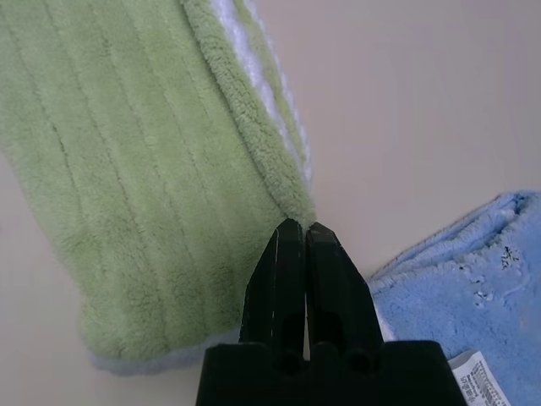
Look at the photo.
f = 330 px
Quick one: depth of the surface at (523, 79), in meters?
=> Estimated at 0.279 meters.
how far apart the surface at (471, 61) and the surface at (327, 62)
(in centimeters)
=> They're about 13.8 centimeters apart.
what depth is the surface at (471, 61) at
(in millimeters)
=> The depth is 251 millimeters.
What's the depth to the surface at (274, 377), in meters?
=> Its depth is about 0.061 meters.
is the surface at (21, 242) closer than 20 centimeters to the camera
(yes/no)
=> Yes.
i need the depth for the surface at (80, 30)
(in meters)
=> About 0.133 meters from the camera.
